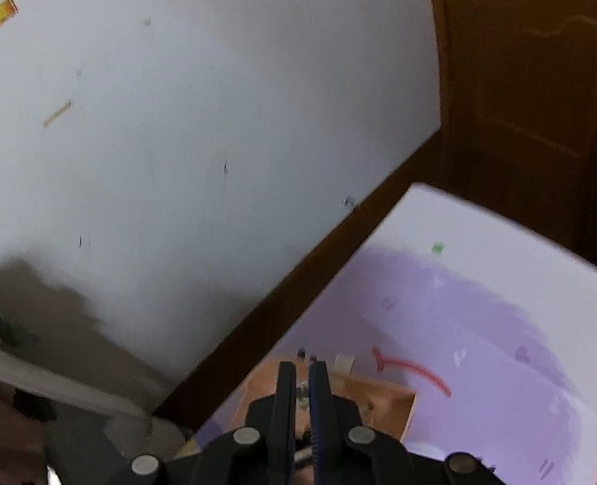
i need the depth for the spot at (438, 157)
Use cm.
144.7 cm.
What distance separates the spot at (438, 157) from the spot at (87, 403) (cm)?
162.2 cm.
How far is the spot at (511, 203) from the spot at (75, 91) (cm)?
148.0 cm.
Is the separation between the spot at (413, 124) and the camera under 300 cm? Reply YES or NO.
YES.
